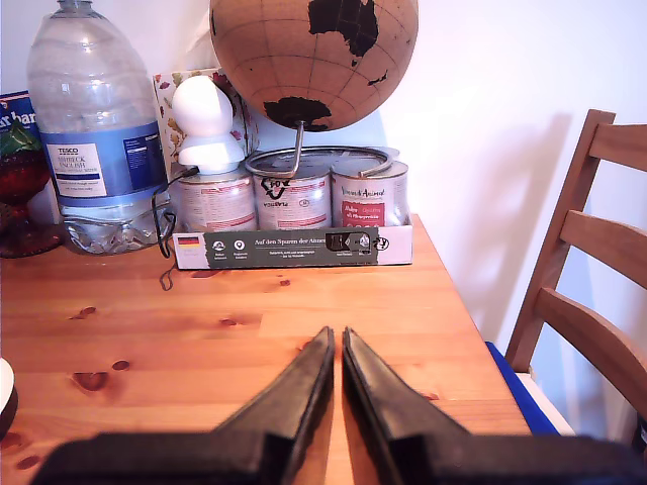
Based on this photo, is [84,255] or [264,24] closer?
[264,24]

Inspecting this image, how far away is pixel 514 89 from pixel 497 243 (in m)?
0.269

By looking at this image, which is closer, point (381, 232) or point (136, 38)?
point (381, 232)

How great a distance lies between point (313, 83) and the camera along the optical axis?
0.515 metres

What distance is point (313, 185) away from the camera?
57.1 cm

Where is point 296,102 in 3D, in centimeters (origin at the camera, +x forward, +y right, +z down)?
(54.0, -3.9, -16.4)

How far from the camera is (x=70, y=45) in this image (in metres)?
0.577

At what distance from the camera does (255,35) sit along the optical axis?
465 mm

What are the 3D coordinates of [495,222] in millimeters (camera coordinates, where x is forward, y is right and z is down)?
(829, 299, -35)

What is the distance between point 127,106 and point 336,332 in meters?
0.600

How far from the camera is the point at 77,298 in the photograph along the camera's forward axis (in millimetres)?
503

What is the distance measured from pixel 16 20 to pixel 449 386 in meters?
0.761

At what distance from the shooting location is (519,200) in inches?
32.05

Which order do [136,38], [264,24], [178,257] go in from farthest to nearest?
[136,38], [178,257], [264,24]

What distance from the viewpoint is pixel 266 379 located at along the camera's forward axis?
377 millimetres

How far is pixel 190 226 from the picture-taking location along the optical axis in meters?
0.585

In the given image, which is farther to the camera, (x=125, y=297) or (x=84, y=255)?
(x=84, y=255)

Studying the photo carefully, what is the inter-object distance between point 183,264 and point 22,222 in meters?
0.275

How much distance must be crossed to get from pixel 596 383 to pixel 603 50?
2.142ft

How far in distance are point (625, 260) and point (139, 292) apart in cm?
58.7

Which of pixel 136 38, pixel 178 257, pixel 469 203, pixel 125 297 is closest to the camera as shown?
pixel 125 297

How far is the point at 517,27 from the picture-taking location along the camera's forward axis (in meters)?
0.699

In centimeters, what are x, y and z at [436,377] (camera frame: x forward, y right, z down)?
(37.6, 8.7, 11.1)
